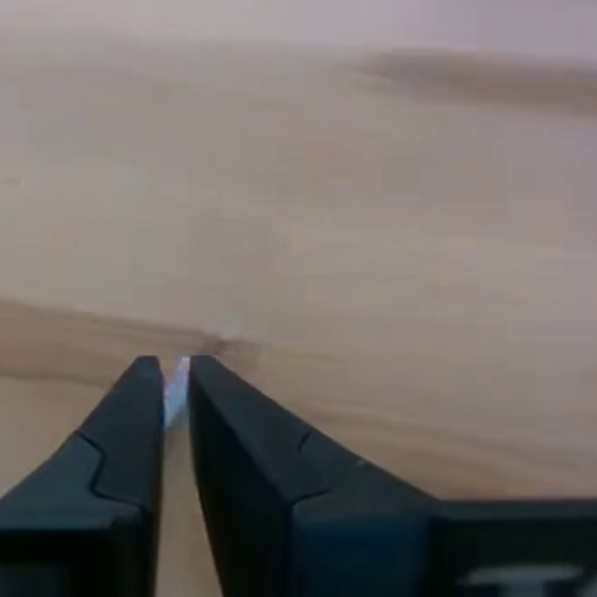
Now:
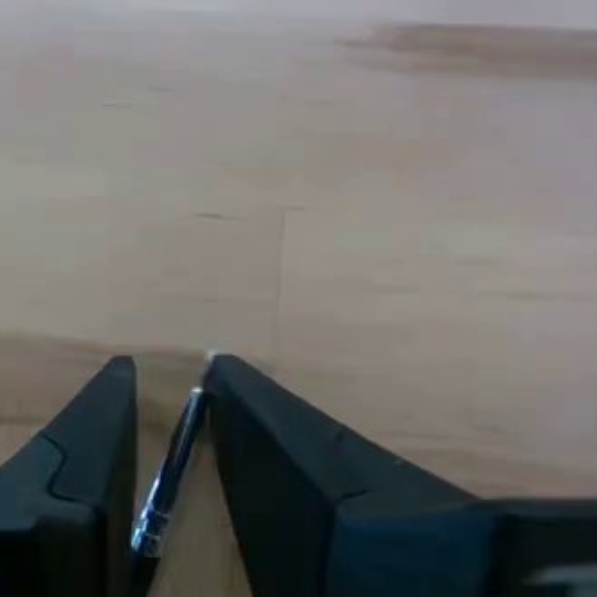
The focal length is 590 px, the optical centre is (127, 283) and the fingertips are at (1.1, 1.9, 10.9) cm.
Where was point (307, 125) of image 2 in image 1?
[307, 141]
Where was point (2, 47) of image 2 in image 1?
[46, 63]
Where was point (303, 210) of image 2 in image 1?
[305, 214]
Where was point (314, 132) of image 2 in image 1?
[313, 148]
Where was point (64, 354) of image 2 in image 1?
[92, 326]
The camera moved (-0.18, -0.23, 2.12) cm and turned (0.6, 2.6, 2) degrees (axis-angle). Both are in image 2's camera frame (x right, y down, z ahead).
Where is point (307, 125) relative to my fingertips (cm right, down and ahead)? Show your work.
Match in image 1: (307, 141)
Lens distortion: small
Without the rotation = (307, 141) rotated by (-0.6, -2.6, -2) degrees = (273, 144)
Disparity in x = 273 − 307 = -34 px
Pixels from centre = 273 − 127 = 146 px
Depth = (focal length × move right − pixels from centre × move ahead) ÷ disparity = (590 × (-0.18) − 146 × 2.12) ÷ (-34) = (-106.2 − 309.52) ÷ (-34) = -415.72 ÷ (-34) = 12.2 cm
Right of the camera = (x − centre x) × depth ÷ focal length = (307 − 127) × 12.2 ÷ 590 = 3.7 cm
Down from the camera = (y − centre y) × depth ÷ focal length = (125 − 283) × 12.2 ÷ 590 = -3.3 cm
From the fingertips = (right, down, depth) − fingertips = (3.7, -3.3, 12.2) − (1.1, 1.9, 10.9) = (2.6, -5.2, 1.3) cm
Is that point where the fingertips would close? no
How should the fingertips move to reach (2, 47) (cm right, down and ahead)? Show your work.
Match in image 1: (46, 63)
Lens distortion: small
Without the rotation = (46, 63) rotated by (-0.6, -2.6, -2) degrees = (11, 72)
Disparity in y = 72 − 47 = 25 px
Pixels from centre = 72 − 283 = -211 px
Depth = (focal length × move down − pixels from centre × move ahead) ÷ disparity = (590 × (-0.23) − (-211) × 2.12) ÷ 25 = (-135.7 − (-447.32)) ÷ 25 = 311.62 ÷ 25 = 12.5 cm
Right of the camera = (x − centre x) × depth ÷ focal length = (2 − 127) × 12.5 ÷ 590 = -2.6 cm
Down from the camera = (y − centre y) × depth ÷ focal length = (47 − 283) × 12.5 ÷ 590 = -5.0 cm
From the fingertips = (right, down, depth) − fingertips = (-2.6, -5.0, 12.5) − (1.1, 1.9, 10.9) = (-3.7, -6.9, 1.6) cm
Is that point where the fingertips would close? no
